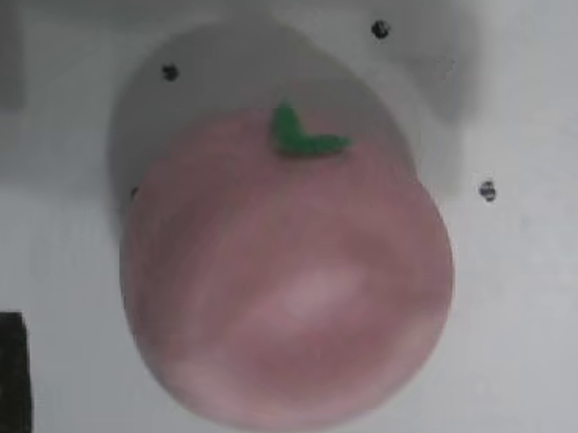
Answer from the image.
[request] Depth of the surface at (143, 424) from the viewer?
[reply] Approx. 0.163 metres.
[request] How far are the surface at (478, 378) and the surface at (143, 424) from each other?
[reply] Approx. 0.066 metres.
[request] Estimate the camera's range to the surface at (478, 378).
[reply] Approx. 0.158 metres.
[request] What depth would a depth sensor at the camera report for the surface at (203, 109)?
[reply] Approx. 0.147 metres.
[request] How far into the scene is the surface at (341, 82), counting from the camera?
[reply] Approx. 0.145 metres.
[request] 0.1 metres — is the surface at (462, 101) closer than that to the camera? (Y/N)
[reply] N.
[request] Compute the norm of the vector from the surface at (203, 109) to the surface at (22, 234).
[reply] Approx. 0.041 metres.
